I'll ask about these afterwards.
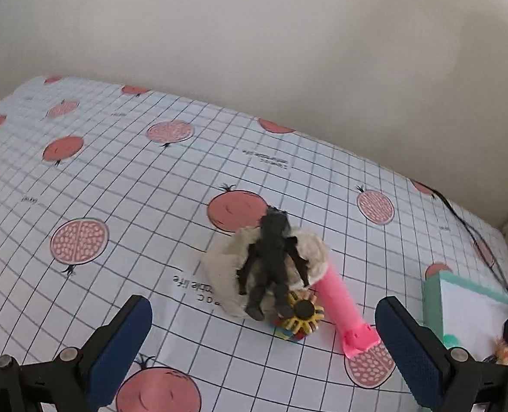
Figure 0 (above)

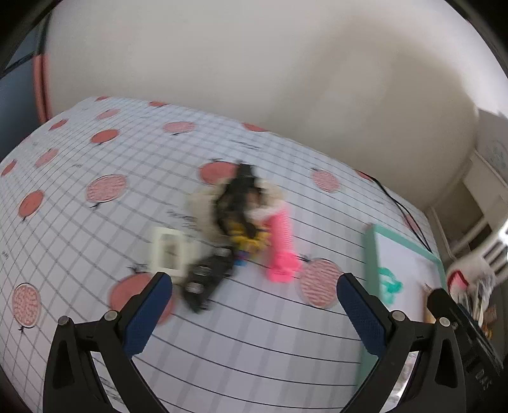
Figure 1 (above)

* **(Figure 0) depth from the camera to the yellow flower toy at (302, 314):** 18.5 cm
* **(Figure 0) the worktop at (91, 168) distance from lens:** 29.9 cm
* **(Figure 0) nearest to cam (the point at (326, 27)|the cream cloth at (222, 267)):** The cream cloth at (222, 267)
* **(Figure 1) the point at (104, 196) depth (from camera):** 21.1 cm
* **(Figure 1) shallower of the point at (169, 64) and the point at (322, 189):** The point at (322, 189)
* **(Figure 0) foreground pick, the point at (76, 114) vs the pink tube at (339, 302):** The pink tube at (339, 302)
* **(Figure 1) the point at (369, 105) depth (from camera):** 36.7 cm
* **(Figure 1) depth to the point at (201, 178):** 27.4 cm
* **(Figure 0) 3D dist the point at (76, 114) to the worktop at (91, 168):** 17.3 cm
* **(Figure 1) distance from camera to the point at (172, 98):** 48.5 cm
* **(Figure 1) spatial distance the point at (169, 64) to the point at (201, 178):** 45.4 cm
